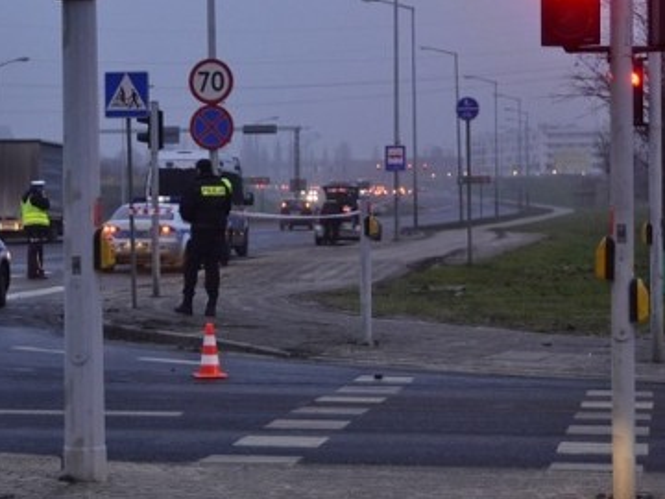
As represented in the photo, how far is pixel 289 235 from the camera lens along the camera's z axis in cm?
6678

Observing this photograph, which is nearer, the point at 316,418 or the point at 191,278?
the point at 316,418

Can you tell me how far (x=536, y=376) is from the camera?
677 inches

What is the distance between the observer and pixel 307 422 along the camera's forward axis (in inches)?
519

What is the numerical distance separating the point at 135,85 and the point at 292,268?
541 inches

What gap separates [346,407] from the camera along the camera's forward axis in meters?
14.2

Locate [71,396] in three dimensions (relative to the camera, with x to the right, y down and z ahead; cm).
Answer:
(-159, 89, 971)

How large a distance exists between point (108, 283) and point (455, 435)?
727 inches

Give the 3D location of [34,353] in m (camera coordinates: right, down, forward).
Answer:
(-3.52, 1.24, 18.83)

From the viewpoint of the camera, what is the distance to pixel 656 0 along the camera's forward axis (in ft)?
30.0

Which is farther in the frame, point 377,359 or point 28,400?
point 377,359

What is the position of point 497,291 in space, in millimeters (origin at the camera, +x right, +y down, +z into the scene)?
(2991, 751, 29419)

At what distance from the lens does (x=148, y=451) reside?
11569mm

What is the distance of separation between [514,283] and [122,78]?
40.1ft

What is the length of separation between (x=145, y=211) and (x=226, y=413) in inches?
803

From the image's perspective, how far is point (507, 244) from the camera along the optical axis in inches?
2025

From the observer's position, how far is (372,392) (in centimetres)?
1531

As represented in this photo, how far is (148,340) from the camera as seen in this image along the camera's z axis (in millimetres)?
20548

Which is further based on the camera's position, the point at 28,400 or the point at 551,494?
the point at 28,400

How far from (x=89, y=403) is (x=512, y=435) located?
403 cm

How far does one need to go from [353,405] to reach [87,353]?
496 cm

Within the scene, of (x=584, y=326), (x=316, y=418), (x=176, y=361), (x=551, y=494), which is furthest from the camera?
(x=584, y=326)

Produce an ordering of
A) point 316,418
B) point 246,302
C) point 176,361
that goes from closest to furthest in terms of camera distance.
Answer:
point 316,418
point 176,361
point 246,302
